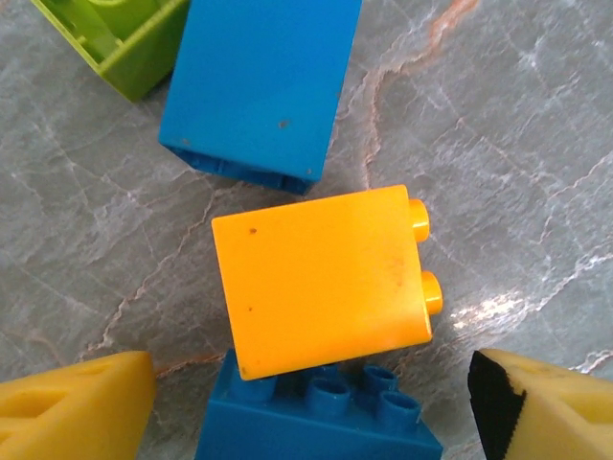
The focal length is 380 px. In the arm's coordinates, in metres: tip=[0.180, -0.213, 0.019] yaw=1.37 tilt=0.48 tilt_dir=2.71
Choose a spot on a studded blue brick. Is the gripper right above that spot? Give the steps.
Studded blue brick: at (321, 417)
Going straight down, the gripper lands at: (306, 370)
Error right in the image ≈ 0.002 m
Error up in the image ≈ -0.003 m
Image right, in the arm's axes = (cos(yaw), sin(yaw)) = (cos(1.37), sin(1.37)) = (0.199, 0.980)
Image up, in the arm's axes = (-sin(yaw), cos(yaw)) = (-0.980, 0.199)
Move = error right × image right + error up × image up = 0.002 × (0.199, 0.980) + (-0.003) × (-0.980, 0.199) = (0.003, 0.001) m
Target = tip + move = (0.180, -0.213) + (0.003, 0.001) = (0.183, -0.212) m
Length of the move = √(0.003² + 0.001²) = 0.003 m
Lined up (within 0.02 m)? 0.003 < 0.02, so yes
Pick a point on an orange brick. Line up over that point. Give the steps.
Orange brick: at (321, 282)
Going straight down, the gripper lands at: (306, 370)
Error right in the image ≈ 0.001 m
Error up in the image ≈ 0.025 m
Image right, in the arm's axes = (cos(yaw), sin(yaw)) = (cos(1.37), sin(1.37)) = (0.199, 0.980)
Image up, in the arm's axes = (-sin(yaw), cos(yaw)) = (-0.980, 0.199)
Move = error right × image right + error up × image up = 0.001 × (0.199, 0.980) + 0.025 × (-0.980, 0.199) = (-0.024, 0.006) m
Target = tip + move = (0.180, -0.213) + (-0.024, 0.006) = (0.156, -0.207) m
Length of the move = √((-0.024)² + 0.006²) = 0.025 m
Lined up to begin with (within 0.02 m)? 0.025 ≥ 0.02, so no
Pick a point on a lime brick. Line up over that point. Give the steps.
Lime brick: at (110, 39)
Going straight down, the gripper lands at: (306, 370)
Error right in the image ≈ -0.044 m
Error up in the image ≈ 0.079 m
Image right, in the arm's axes = (cos(yaw), sin(yaw)) = (cos(1.37), sin(1.37)) = (0.199, 0.980)
Image up, in the arm's axes = (-sin(yaw), cos(yaw)) = (-0.980, 0.199)
Move = error right × image right + error up × image up = -0.044 × (0.199, 0.980) + 0.079 × (-0.980, 0.199) = (-0.086, -0.027) m
Target = tip + move = (0.180, -0.213) + (-0.086, -0.027) = (0.094, -0.240) m
Length of the move = √((-0.086)² + (-0.027)²) = 0.090 m
Lined up to begin with (within 0.02 m)? 0.090 ≥ 0.02, so no
